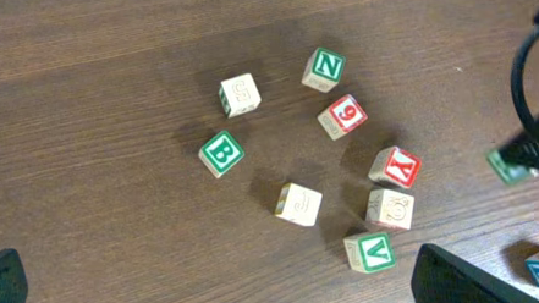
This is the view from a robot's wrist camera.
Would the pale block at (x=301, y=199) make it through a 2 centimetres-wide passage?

no

